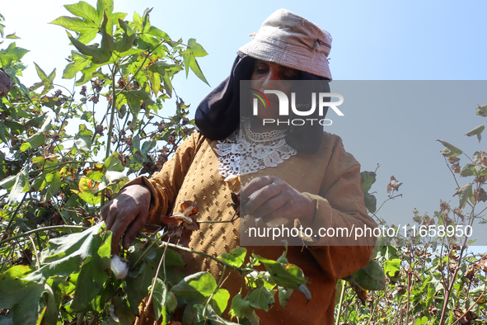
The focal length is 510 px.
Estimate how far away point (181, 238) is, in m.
1.050
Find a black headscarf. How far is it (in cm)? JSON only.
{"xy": [229, 114], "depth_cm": 152.3}
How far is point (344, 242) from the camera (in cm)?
122.6
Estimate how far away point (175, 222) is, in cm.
104.6
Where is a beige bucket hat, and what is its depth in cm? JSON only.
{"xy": [292, 43], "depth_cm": 142.5}
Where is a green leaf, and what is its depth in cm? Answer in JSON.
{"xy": [93, 271], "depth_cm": 100.2}
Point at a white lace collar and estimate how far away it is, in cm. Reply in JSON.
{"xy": [251, 151], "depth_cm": 149.0}
